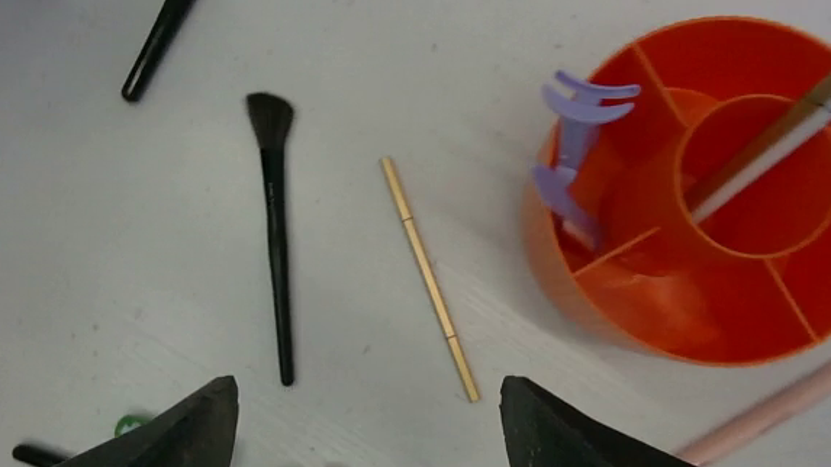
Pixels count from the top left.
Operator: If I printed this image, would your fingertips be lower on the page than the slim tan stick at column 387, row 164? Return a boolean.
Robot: true
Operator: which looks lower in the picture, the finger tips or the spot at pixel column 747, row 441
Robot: the spot at pixel column 747, row 441
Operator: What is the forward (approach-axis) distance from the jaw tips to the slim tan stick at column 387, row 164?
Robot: 0.203 m
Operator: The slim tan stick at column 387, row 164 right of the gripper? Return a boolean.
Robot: true
